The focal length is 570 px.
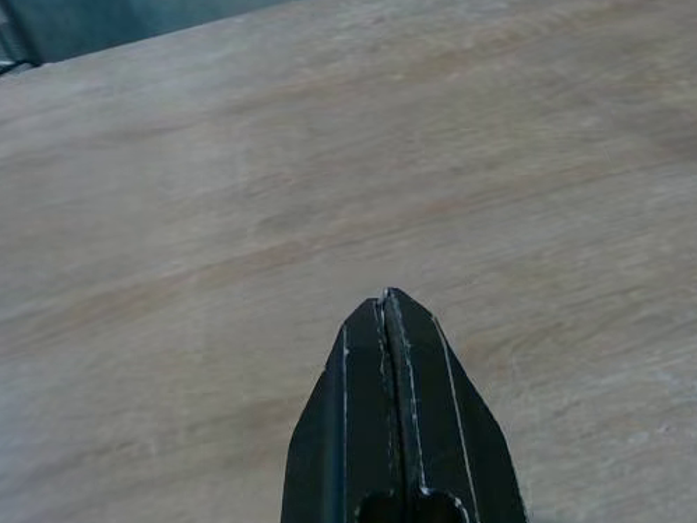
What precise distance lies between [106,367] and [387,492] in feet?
0.601

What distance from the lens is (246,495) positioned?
0.169 meters

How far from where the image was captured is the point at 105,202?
0.328 m

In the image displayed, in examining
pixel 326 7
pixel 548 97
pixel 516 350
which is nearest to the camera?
pixel 516 350

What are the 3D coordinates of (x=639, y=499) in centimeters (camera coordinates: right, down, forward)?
(7.4, 6.1, 14.9)

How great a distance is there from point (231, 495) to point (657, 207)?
0.195 metres

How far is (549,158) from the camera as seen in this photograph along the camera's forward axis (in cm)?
27.8

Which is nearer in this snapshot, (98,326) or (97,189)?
(98,326)

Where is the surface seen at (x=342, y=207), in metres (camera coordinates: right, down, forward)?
(-0.003, -0.026, 0.278)

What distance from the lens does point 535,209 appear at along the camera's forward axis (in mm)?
249

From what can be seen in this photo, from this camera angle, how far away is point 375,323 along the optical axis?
3.69 inches

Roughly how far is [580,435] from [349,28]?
400mm

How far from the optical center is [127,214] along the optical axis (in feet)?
1.022

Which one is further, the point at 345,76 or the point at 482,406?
the point at 345,76

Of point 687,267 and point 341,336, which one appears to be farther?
point 687,267

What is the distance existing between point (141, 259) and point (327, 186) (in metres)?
0.099

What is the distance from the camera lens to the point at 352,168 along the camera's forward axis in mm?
305

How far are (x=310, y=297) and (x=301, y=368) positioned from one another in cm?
3.7

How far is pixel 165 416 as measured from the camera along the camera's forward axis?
0.646 ft

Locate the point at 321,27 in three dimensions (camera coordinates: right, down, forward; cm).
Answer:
(-2.3, -20.3, 48.6)

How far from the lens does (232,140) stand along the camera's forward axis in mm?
360

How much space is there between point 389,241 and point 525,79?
171mm

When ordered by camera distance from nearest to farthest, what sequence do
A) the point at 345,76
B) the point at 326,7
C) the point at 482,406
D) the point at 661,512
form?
1. the point at 482,406
2. the point at 661,512
3. the point at 345,76
4. the point at 326,7
